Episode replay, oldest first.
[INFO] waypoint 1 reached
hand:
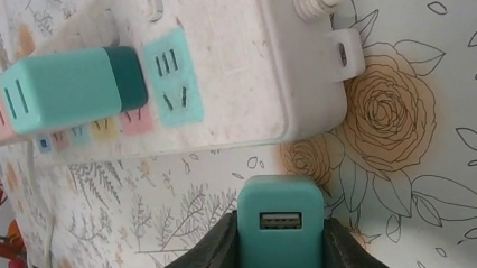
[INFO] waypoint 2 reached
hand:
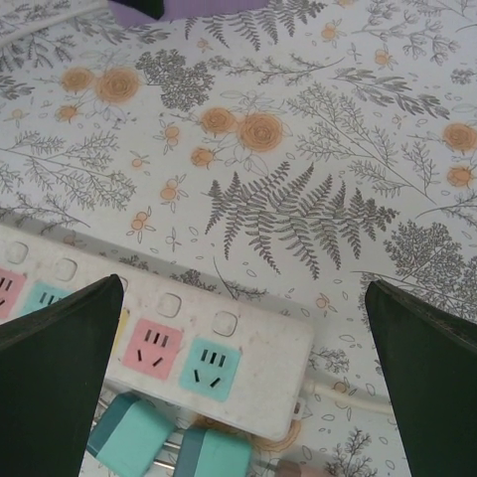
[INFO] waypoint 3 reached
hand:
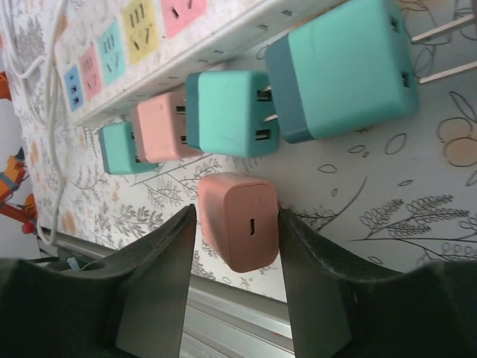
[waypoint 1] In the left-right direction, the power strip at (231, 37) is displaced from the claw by 1.6 cm left.
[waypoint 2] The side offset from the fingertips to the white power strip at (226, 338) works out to 1.3 cm left.
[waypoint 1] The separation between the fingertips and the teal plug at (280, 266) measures 2.1 cm.
